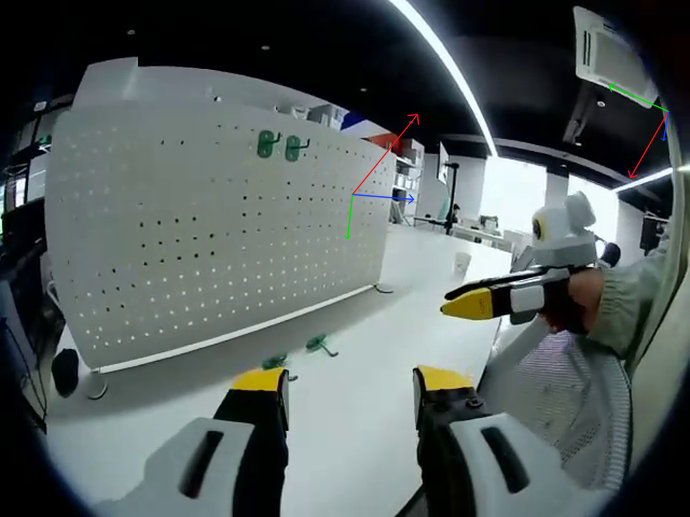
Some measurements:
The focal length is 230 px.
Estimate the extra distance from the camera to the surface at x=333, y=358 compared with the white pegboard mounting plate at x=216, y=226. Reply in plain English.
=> The camera's distance to the surface at x=333, y=358 is greater than its distance to the white pegboard mounting plate at x=216, y=226 by 62 millimetres.
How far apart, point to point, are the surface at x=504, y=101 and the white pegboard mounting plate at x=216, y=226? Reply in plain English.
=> Between the surface at x=504, y=101 and the white pegboard mounting plate at x=216, y=226, the distance is 3990 millimetres.
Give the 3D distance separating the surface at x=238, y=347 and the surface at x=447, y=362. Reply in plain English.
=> The segment joining the surface at x=238, y=347 and the surface at x=447, y=362 has a length of 352 millimetres.
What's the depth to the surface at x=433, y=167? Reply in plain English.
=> From the look of it, the surface at x=433, y=167 is 5031 millimetres from the camera.
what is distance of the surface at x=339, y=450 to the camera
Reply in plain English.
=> The surface at x=339, y=450 lies at roughly 183 millimetres from the camera.
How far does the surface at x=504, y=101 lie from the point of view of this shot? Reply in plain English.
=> The distance from the camera to the surface at x=504, y=101 comes out to 2195 millimetres.
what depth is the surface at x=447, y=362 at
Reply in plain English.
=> The surface at x=447, y=362 appears at a camera distance of 343 millimetres.
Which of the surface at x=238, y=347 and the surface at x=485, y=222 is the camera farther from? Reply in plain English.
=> Depth comparison of the surface at x=238, y=347 and the surface at x=485, y=222: the farther is the surface at x=485, y=222.
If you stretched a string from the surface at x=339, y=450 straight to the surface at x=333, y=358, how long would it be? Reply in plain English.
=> Straight-line distance, the surface at x=339, y=450 to the surface at x=333, y=358: 164 millimetres.
